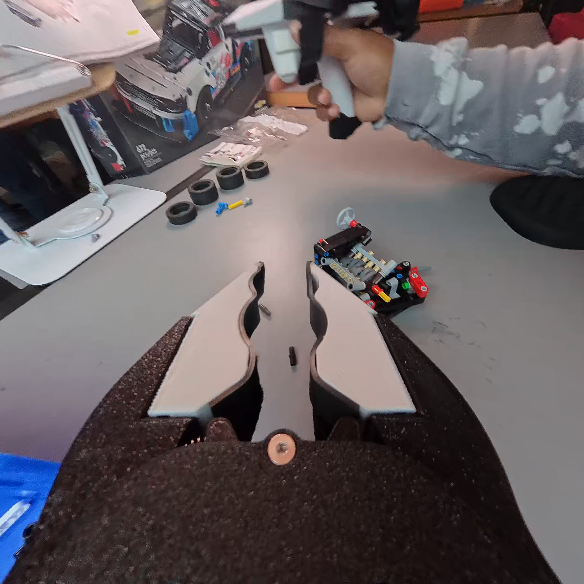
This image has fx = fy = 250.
| camera depth of the small brick-built engine model at pixel (370, 272) (cm) | 22 |
| 3D dist the spot at (99, 187) to the small brick-built engine model at pixel (370, 272) (cm) | 46 |
| depth reading for the spot at (56, 67) (cm) | 28 |
